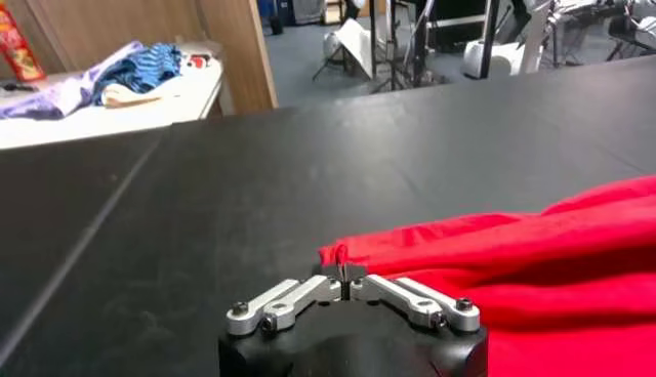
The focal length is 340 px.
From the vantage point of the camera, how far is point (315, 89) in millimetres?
2982

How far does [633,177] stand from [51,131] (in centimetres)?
88.8

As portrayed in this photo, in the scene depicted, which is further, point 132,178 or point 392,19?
point 392,19

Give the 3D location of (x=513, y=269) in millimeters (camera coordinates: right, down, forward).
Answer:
(131, 54, 238)

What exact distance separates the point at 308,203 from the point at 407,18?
14.273 feet

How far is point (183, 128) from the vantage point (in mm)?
566

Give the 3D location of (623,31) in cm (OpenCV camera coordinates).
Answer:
(145.8, -80.0, 165.5)

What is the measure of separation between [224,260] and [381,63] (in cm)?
310.4

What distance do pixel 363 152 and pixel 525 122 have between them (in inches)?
8.90

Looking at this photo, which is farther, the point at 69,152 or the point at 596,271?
the point at 69,152

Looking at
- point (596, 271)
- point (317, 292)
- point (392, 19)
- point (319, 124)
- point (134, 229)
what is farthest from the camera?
point (392, 19)

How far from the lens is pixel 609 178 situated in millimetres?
338

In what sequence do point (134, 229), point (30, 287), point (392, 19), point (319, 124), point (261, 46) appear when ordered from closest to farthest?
point (30, 287)
point (134, 229)
point (319, 124)
point (261, 46)
point (392, 19)

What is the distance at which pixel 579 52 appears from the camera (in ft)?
9.623

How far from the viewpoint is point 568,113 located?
46.2 cm

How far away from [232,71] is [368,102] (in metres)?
0.710

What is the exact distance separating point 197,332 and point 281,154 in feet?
0.865

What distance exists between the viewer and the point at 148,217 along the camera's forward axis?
36.8 cm

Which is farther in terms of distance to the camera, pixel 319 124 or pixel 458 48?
pixel 458 48

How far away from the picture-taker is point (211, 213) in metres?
0.363

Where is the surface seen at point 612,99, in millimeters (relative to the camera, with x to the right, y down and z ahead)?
(410, -135, 482)

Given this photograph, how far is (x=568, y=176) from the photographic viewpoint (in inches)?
13.72

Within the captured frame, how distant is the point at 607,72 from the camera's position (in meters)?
0.563
